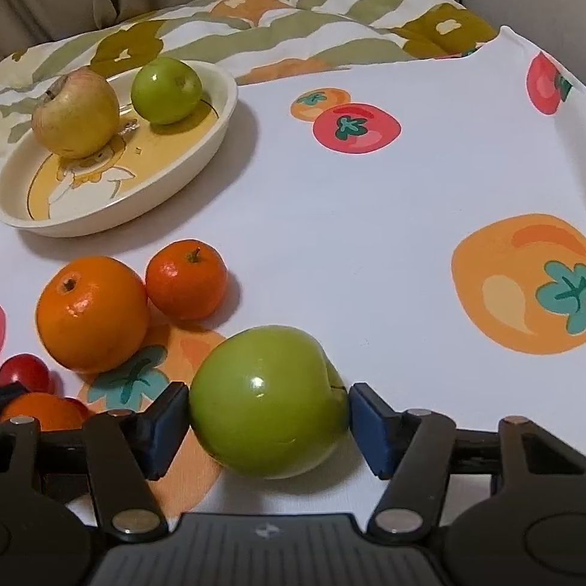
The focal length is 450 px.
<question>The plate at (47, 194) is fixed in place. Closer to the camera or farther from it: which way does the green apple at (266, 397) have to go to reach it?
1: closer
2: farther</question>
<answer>2: farther</answer>
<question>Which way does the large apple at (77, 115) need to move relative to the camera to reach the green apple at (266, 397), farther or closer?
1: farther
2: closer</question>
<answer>2: closer</answer>
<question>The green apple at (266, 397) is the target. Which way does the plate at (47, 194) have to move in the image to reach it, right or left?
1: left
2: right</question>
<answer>2: right</answer>
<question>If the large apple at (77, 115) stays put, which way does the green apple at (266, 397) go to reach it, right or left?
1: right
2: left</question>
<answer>2: left</answer>
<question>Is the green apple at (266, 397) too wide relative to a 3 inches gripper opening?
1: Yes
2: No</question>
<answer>2: No</answer>
